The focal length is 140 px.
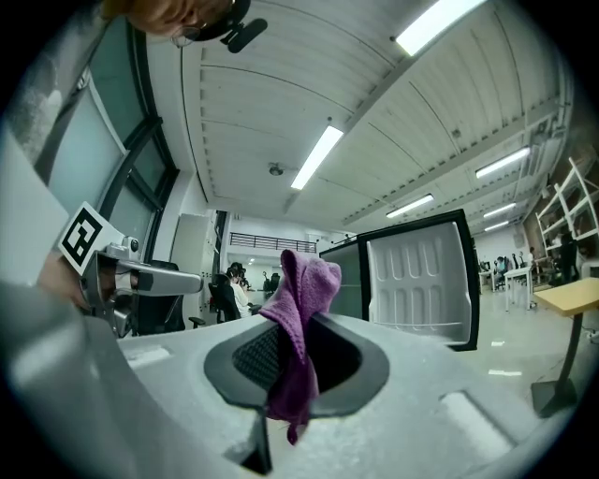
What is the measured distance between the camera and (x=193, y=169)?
173.2cm

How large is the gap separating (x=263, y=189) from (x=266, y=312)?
306.9 cm

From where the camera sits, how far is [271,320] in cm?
7.9

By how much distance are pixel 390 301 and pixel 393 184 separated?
299.6 cm

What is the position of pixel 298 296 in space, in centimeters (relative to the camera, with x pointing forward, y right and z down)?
(9.4, -0.2, 3.8)

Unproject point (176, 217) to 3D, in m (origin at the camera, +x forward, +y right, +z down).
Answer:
(1.552, -1.700, -0.325)

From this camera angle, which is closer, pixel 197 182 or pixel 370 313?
pixel 370 313

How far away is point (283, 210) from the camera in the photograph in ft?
11.771

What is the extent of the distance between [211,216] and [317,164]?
3239mm

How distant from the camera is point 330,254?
0.866 m

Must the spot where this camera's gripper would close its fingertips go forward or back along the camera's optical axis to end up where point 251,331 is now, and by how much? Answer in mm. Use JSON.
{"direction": "back", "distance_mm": 43}

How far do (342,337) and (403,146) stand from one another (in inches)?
104.70

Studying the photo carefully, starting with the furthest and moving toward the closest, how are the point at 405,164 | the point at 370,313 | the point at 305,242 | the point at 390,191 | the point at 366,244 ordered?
the point at 305,242 → the point at 390,191 → the point at 405,164 → the point at 366,244 → the point at 370,313

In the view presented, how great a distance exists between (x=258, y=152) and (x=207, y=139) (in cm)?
79.9

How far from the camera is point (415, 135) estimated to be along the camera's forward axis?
4.605 feet

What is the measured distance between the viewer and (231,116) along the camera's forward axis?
1305mm

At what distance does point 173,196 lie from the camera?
158.7 cm

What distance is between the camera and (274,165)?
182.1cm

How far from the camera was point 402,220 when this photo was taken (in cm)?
371.9

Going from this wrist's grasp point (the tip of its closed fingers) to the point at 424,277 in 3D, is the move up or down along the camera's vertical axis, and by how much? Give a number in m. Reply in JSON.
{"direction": "down", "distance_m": 0.067}

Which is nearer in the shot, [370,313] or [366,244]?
[370,313]

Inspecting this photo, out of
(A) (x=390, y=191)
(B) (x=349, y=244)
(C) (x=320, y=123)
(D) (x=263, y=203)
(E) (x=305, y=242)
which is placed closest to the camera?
(B) (x=349, y=244)

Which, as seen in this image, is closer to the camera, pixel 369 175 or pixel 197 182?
pixel 197 182

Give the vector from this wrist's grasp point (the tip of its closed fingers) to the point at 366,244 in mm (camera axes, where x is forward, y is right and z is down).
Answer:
(436, 271, -39)

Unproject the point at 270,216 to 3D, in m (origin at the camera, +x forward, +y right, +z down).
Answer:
(3.512, -0.762, -0.626)

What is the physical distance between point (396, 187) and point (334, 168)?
1510 mm

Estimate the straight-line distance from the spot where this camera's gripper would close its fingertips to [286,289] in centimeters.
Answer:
2.1
